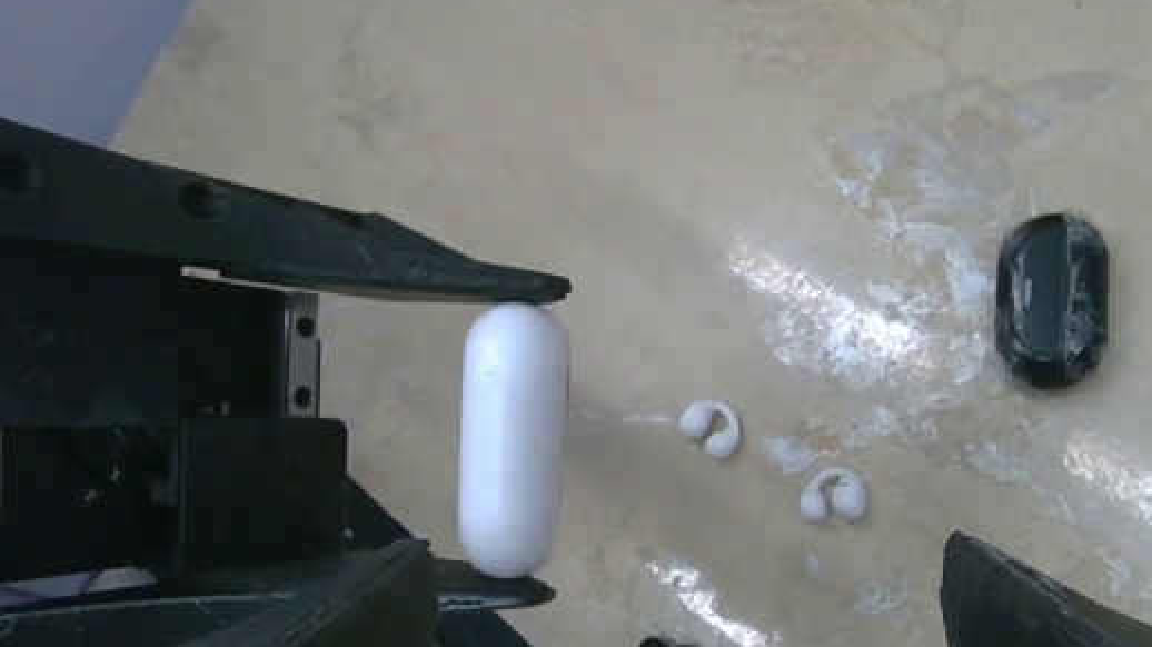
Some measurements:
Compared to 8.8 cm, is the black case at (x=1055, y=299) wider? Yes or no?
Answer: No
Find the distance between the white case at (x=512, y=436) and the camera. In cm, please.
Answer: Approx. 19.8 cm
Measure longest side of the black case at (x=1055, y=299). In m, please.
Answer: Approx. 0.065 m
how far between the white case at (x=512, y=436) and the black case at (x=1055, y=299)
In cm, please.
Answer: Approx. 21.4 cm
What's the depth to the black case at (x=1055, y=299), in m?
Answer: Approx. 0.315 m
